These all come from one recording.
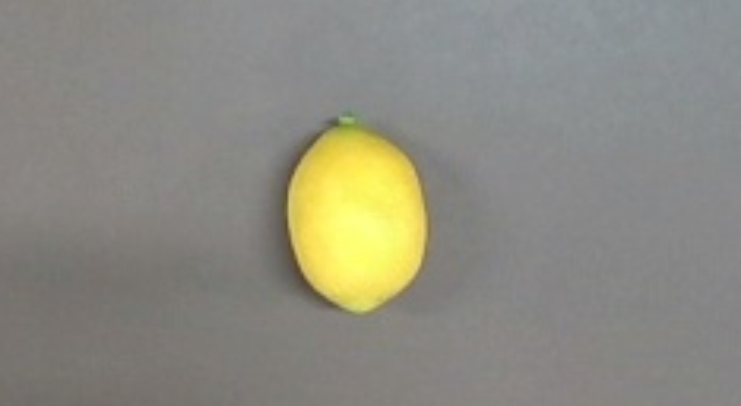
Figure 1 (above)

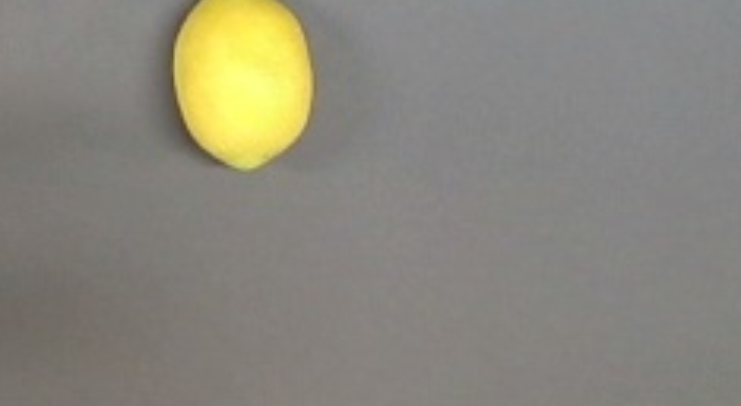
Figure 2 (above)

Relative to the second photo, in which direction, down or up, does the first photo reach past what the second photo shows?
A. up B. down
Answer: A
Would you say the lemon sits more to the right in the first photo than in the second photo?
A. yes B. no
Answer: A
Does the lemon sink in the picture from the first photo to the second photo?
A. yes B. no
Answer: B
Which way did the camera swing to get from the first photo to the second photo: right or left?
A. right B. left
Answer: A
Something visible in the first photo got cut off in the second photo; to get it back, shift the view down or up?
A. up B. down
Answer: A
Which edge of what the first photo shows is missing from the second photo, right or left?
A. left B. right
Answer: A
